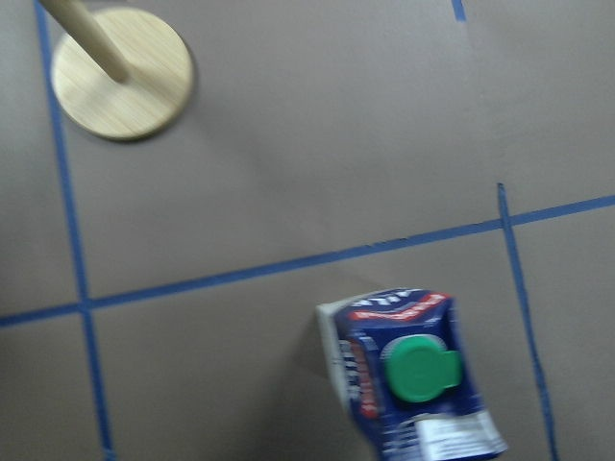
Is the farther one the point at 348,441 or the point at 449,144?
the point at 449,144

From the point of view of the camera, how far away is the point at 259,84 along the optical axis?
43.3cm

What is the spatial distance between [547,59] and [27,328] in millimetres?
563

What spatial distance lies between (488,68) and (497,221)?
0.503 ft

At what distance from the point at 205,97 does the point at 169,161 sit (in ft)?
0.232

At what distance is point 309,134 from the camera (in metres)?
0.431

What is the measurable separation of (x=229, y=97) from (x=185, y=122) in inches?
1.88

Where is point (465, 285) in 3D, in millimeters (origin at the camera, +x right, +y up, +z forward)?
(150, -50, 427)

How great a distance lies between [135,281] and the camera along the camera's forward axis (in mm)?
412

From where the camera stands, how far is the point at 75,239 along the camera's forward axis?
16.24 inches

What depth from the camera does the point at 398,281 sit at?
0.424 metres

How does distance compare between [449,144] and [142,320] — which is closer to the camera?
[142,320]

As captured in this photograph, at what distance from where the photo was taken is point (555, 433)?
420 millimetres

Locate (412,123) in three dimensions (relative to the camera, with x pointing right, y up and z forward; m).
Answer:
(0.102, 0.107, 0.437)

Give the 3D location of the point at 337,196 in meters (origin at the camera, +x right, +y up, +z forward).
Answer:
(0.029, 0.035, 0.428)

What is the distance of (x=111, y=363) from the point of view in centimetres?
40.6

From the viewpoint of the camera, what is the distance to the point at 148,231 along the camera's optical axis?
0.416 metres

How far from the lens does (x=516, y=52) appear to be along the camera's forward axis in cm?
44.8

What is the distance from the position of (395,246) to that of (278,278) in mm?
115

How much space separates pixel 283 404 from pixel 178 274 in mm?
155
